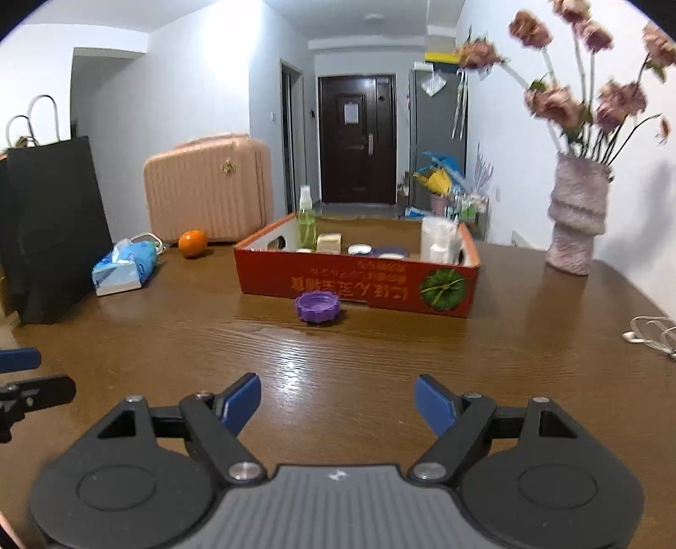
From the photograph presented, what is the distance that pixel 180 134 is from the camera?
8.370 ft

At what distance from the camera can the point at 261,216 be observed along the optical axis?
2.199ft

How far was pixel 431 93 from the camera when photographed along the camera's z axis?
2407 millimetres

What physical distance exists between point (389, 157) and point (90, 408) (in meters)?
4.848

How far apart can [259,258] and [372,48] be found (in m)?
4.844

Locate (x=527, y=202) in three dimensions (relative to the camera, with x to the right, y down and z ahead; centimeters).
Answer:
(88.1, -47.9, 122.4)

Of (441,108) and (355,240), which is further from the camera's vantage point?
(441,108)

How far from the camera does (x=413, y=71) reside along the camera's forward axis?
233.8cm

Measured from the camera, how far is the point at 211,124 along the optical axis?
247.3 centimetres

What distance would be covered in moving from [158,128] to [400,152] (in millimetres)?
3354

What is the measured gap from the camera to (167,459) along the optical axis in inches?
2.12

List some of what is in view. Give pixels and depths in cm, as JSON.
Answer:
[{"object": "box", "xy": [360, 287], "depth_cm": 39.7}, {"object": "green spray bottle", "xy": [307, 223], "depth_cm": 56.0}]

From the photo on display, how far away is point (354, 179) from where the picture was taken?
4.616 m

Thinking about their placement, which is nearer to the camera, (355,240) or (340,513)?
(340,513)

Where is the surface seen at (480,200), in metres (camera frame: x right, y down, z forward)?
(0.944, -0.699, 1.873)

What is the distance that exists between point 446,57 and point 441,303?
325.0 centimetres

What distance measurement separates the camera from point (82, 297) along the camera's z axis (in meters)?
0.465

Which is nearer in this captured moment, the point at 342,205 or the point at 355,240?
the point at 355,240
